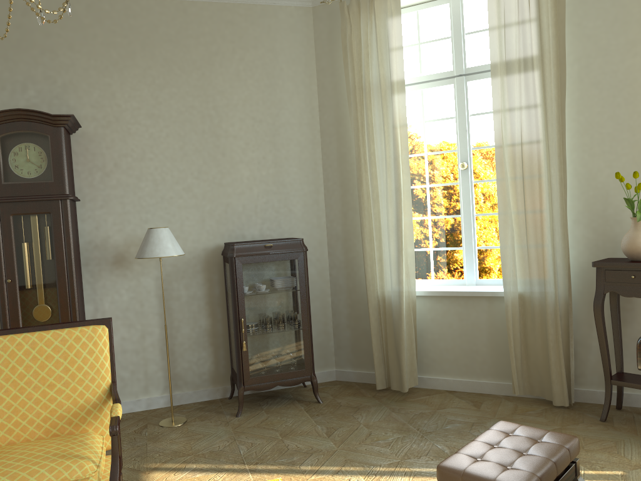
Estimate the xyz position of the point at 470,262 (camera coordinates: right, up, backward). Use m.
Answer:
(1.32, -0.20, -4.90)

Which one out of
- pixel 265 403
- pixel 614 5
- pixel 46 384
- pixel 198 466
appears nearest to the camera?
pixel 46 384

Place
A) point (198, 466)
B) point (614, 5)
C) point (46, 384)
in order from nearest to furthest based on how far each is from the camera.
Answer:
point (46, 384), point (198, 466), point (614, 5)

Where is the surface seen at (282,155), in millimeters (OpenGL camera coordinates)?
(-346, 776, -5077)

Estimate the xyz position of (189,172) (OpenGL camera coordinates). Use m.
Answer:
(-1.14, 0.59, -4.84)

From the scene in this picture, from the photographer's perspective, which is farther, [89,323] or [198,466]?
[198,466]

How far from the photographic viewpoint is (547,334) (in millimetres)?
4165

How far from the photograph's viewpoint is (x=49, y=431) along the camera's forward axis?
109 inches

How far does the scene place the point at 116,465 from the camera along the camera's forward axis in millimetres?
2429

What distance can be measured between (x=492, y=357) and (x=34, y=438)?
3.38 m

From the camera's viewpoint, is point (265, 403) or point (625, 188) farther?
point (265, 403)

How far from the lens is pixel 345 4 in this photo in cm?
478

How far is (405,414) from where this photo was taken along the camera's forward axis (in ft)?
14.0

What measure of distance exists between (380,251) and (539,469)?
2.88 meters

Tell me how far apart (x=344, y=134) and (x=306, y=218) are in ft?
2.77

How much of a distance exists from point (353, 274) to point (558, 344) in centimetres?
182

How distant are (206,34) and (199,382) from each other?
10.0 ft

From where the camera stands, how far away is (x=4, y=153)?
3.97 meters

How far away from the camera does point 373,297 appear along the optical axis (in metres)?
4.82

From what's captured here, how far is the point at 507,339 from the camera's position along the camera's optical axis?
452 cm

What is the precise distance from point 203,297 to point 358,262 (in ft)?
4.69

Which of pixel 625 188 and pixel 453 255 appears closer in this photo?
pixel 625 188

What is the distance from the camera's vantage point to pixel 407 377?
15.4ft
